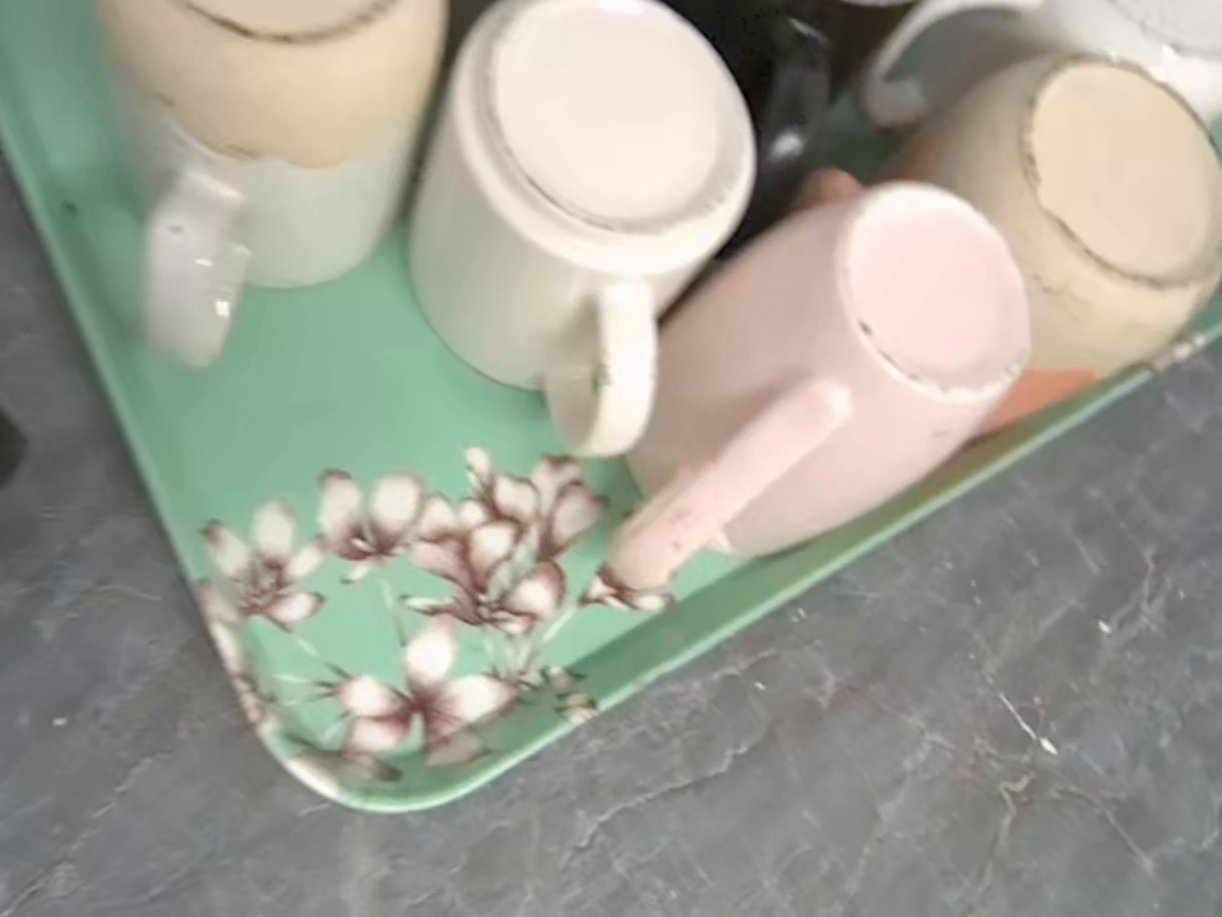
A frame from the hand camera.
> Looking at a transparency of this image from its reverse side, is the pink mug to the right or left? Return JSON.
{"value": "left"}
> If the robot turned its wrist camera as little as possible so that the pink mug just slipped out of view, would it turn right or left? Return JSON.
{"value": "left"}
